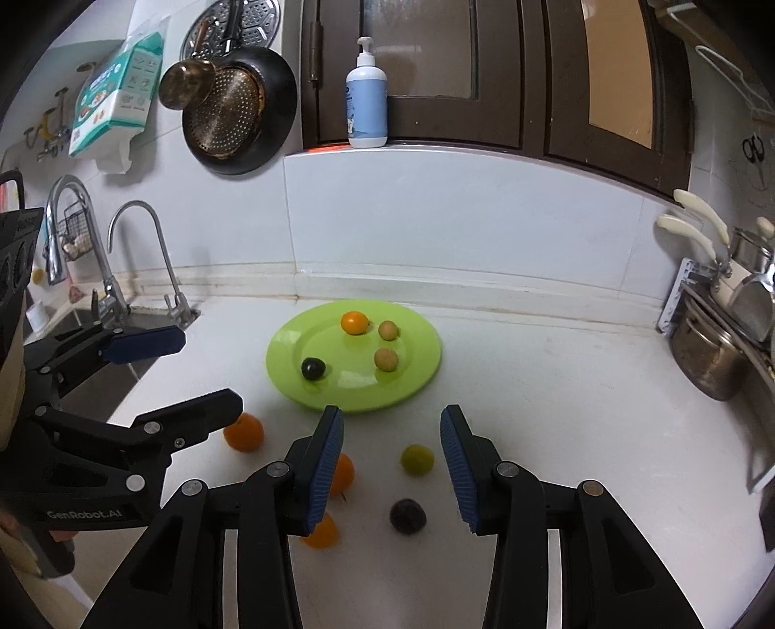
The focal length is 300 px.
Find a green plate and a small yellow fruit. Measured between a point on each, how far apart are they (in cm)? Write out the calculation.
Green plate: pixel (353, 385), depth ≈ 33.7 cm
Small yellow fruit: pixel (386, 359), depth ≈ 34.2 cm
Gap in the image plane ≈ 4.8 cm
Depth gap = 34.2 - 33.7 = 0.5 cm
Total distance = √(gap in the image plane² + depth gap²) = √(4.8² + 0.5²) = 4.8 cm
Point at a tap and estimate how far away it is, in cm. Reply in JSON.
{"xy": [178, 311], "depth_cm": 45.1}
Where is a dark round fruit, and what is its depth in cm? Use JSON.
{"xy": [407, 516], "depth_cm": 19.6}
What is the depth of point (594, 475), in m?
0.227
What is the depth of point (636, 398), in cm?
30.2
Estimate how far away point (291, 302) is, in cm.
50.5
